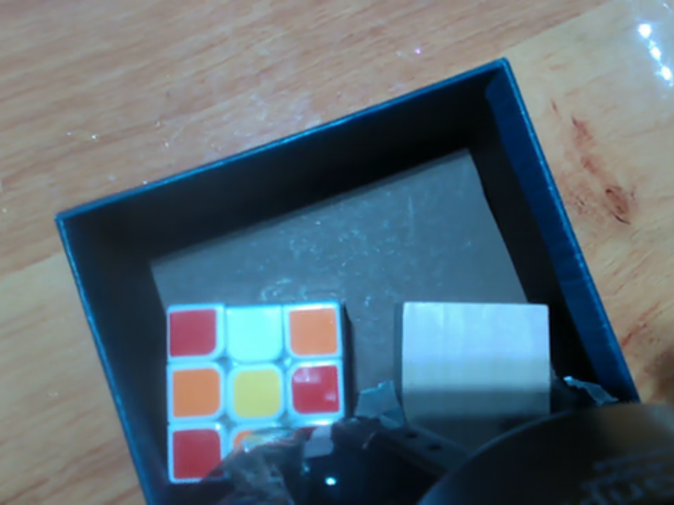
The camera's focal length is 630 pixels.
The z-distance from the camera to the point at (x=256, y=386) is 20.1 cm.
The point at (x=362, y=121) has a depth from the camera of 20.9 cm.
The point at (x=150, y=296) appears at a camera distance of 25.3 cm.
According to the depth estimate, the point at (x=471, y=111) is 22.8 cm from the camera.
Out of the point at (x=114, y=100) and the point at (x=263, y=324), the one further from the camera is the point at (x=114, y=100).
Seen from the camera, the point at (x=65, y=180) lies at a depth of 27.2 cm.
